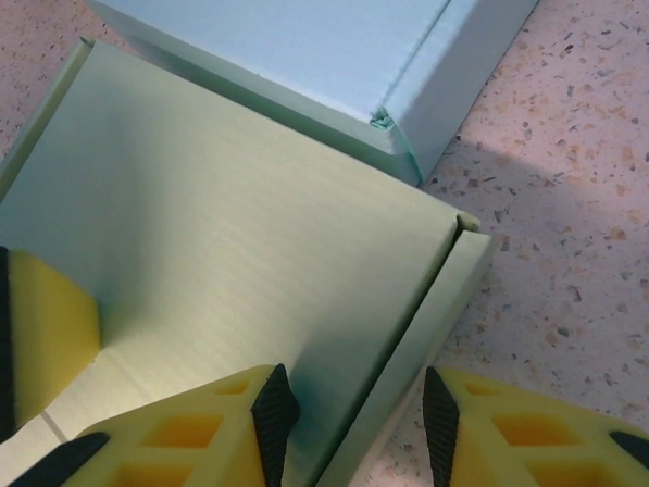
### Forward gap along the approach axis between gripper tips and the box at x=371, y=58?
About 41 millimetres

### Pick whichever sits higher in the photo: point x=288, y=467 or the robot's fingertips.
The robot's fingertips

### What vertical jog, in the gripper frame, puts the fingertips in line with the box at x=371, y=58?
Up: 64 millimetres

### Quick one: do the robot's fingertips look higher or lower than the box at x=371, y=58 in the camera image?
Lower

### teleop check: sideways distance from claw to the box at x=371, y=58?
Right: 4 millimetres

